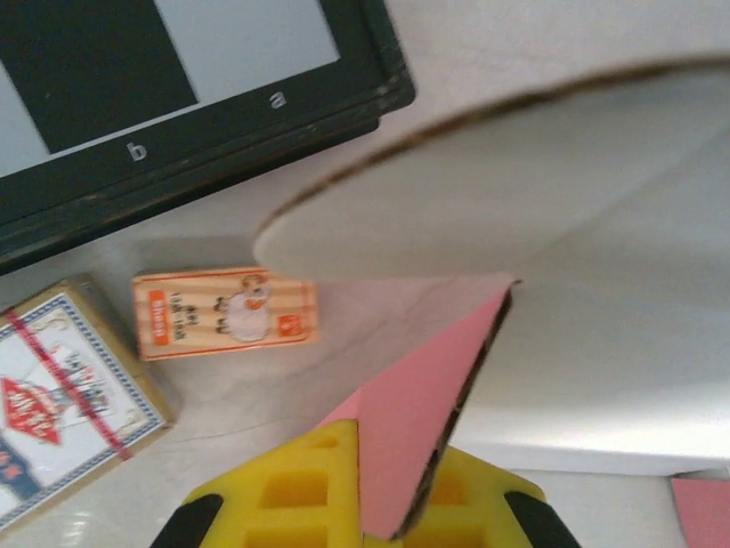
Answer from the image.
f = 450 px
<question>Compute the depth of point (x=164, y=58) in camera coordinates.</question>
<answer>4.5 in</answer>
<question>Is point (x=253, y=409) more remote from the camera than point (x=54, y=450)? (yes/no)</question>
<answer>yes</answer>
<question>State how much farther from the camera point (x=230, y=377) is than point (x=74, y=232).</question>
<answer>2.0 in</answer>
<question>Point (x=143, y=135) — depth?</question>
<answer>4.6 in</answer>
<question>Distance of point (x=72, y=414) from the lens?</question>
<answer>5.5 in</answer>
